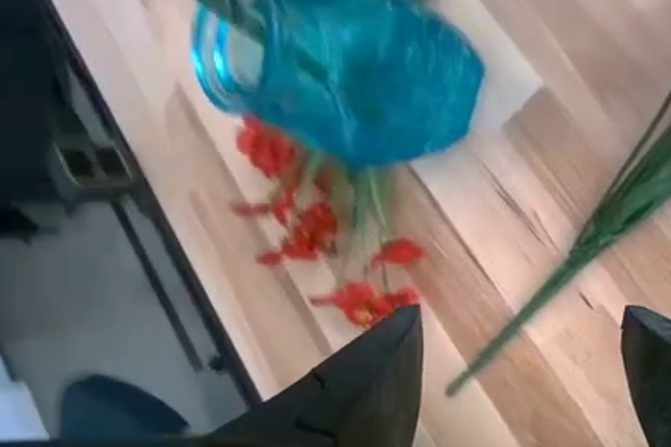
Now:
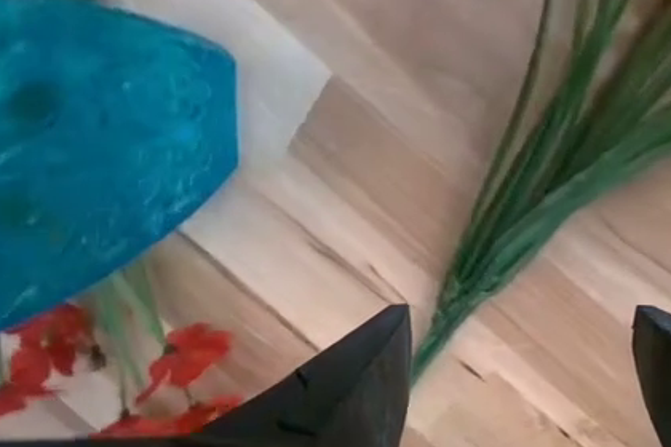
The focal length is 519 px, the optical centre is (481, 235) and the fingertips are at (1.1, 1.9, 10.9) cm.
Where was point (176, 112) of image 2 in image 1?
[442, 90]
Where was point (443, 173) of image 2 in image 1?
[599, 155]
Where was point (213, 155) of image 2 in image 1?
[453, 122]
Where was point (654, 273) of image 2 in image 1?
out of view
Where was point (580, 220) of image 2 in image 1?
out of view
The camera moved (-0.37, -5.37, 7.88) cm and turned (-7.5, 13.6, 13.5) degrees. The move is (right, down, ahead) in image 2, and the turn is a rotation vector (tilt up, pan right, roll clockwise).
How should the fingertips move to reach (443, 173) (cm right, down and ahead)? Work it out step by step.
Match in image 1: (599, 155)
Lens distortion: small
Without the rotation = (599, 155) rotated by (7.5, -13.6, -13.5) degrees = (446, 75)
Disparity in y = 75 - 173 = -98 px
Pixels from centre = 75 - 235 = -160 px
Depth = (focal length × move down - pixels from centre × move ahead) / disparity = (519 × (-5.37) - (-160) × 7.88) / (-98) = (-2787.03 - (-1260.8)) / (-98) = -1526.23 / (-98) = 15.6 cm
Right of the camera = (x - centre x) × depth / focal length = (443 - 481) × 15.6 / 519 = -1.1 cm
Down from the camera = (y - centre y) × depth / focal length = (173 - 235) × 15.6 / 519 = -1.9 cm
From the fingertips = (right, down, depth) - fingertips = (-1.1, -1.9, 15.6) - (1.1, 1.9, 10.9) = (-2.2, -3.8, 4.7) cm
Between the fingers? no
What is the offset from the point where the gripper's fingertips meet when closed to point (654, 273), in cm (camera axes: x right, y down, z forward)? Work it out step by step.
Match in image 1: out of view, so can't triangulate
Depth ≈ 15.2 cm
Right of the camera = (x - centre x) × depth / focal length = (654 - 481) × 15.2 / 519 = 5.1 cm
Down from the camera = (y - centre y) × depth / focal length = (273 - 235) × 15.2 / 519 = 1.1 cm
From the fingertips = (right, down, depth) - fingertips = (5.1, 1.1, 15.2) - (1.1, 1.9, 10.9) = (4.0, -0.8, 4.3) cm
Between the fingers? no
